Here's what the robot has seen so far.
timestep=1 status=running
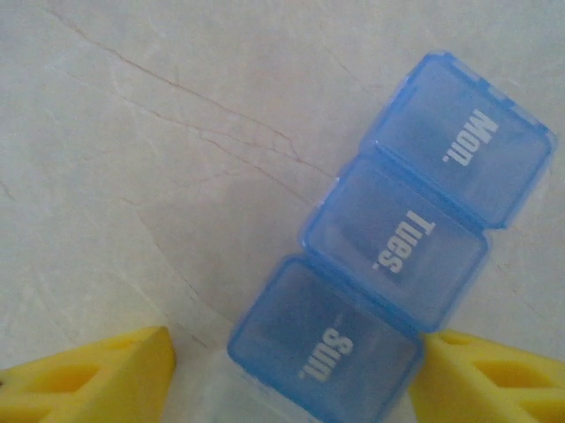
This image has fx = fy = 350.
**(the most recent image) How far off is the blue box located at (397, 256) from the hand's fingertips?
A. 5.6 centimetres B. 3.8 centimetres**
B

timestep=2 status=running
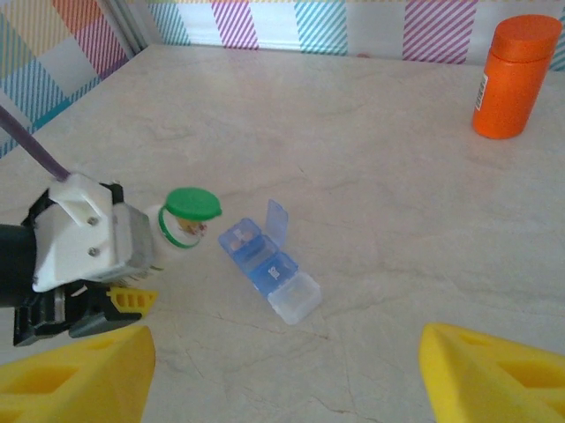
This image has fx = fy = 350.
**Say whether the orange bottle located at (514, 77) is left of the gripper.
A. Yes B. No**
B

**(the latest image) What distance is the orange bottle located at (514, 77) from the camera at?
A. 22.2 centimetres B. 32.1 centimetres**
B

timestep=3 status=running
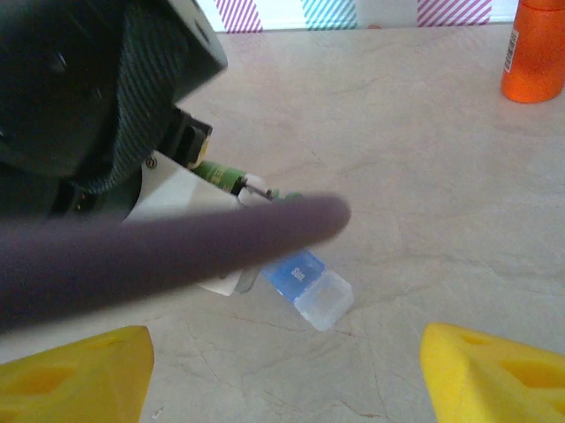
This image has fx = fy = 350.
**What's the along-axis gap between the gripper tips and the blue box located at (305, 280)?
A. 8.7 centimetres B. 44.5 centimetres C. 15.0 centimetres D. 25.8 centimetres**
C

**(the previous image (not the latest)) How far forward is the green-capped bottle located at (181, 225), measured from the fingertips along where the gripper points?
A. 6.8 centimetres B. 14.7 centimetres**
B

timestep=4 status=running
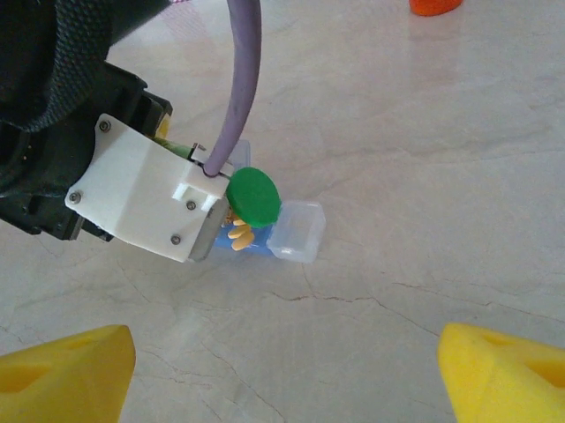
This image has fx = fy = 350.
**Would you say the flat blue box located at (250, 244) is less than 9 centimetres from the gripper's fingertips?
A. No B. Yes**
A

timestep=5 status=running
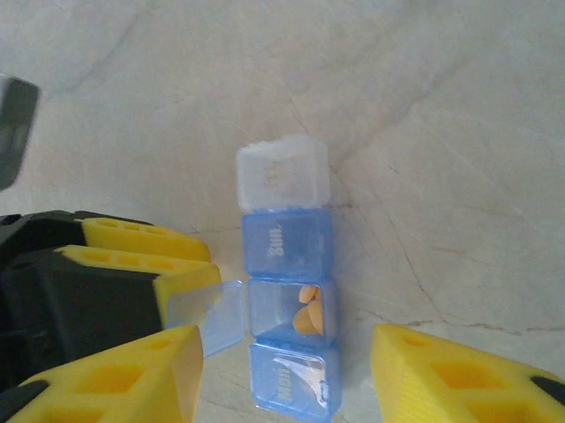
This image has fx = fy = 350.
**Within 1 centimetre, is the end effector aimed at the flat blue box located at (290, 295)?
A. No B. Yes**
A

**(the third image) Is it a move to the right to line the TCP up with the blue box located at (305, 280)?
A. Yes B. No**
A

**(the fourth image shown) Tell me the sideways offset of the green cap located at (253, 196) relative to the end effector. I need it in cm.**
left 1.7 centimetres

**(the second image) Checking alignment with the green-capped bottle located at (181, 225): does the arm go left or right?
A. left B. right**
A

